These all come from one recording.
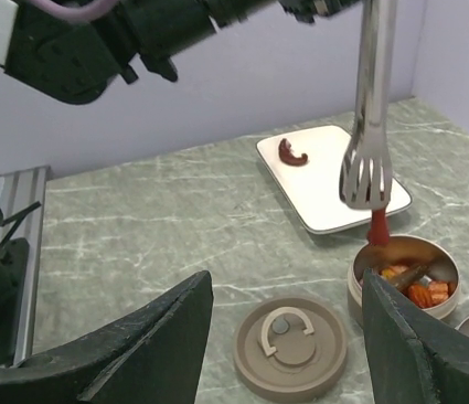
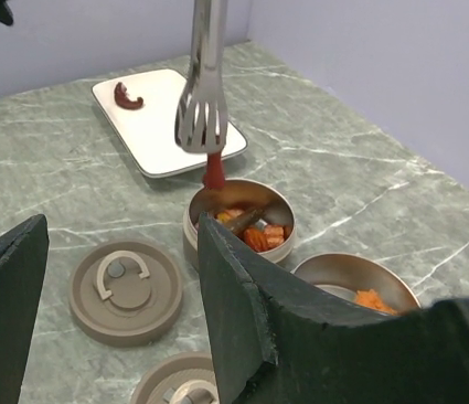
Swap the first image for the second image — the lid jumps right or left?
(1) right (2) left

(2) left

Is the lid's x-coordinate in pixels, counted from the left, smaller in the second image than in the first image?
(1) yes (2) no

(1) yes

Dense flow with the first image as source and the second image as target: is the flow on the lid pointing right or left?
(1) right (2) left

(2) left

